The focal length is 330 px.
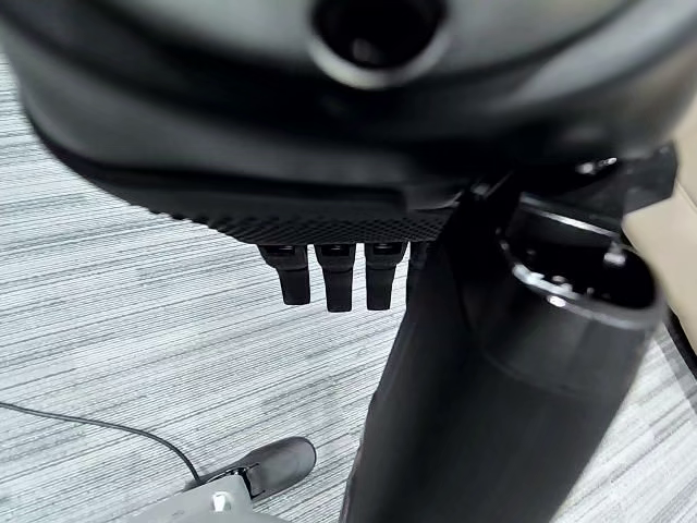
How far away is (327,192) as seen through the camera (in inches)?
2.56

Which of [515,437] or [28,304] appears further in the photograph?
[28,304]

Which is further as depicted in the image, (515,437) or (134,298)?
(134,298)

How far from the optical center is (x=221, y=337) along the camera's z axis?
58.6 cm

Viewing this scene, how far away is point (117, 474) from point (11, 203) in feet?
1.629

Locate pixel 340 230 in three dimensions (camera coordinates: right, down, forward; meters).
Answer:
(-0.006, -0.011, 0.086)

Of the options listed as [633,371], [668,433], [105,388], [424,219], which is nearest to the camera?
[633,371]

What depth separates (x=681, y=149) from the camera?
2.506 ft

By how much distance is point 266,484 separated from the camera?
518 mm

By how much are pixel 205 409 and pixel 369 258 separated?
54.9 centimetres

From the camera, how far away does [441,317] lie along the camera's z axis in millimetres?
69

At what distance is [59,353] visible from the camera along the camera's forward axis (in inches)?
20.79

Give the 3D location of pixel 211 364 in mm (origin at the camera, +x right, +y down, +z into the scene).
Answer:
(-263, 156, 571)

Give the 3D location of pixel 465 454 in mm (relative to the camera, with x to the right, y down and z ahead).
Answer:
(21, 37, 67)

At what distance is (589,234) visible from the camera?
6.0 centimetres

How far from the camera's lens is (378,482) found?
0.278 feet

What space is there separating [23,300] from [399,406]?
28.65 inches

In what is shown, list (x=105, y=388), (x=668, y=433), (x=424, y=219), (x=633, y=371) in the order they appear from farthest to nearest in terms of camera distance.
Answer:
(x=668, y=433), (x=105, y=388), (x=424, y=219), (x=633, y=371)

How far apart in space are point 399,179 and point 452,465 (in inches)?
2.35

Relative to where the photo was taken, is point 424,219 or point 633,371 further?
point 424,219

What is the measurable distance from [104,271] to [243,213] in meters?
0.654

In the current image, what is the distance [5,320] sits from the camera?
52.1 centimetres

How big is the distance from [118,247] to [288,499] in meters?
0.525
